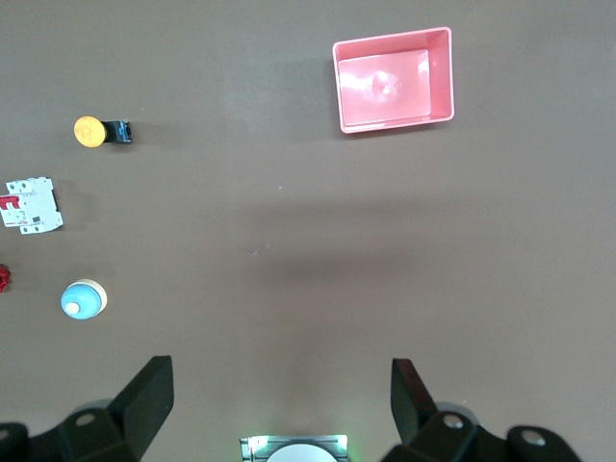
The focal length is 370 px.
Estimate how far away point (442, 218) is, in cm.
57.3
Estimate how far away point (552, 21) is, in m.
0.50
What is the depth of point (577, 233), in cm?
57.6
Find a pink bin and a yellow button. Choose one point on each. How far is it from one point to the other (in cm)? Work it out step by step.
Pink bin: at (395, 81), depth ≈ 52.4 cm
Yellow button: at (90, 134), depth ≈ 47.5 cm
Offset in the image plane ≈ 41.1 cm
Depth offset = 52.4 − 47.5 = 4.9 cm
Total distance = √(offset in the image plane² + depth offset²) = √(41.1² + 4.9²) = 41.4 cm
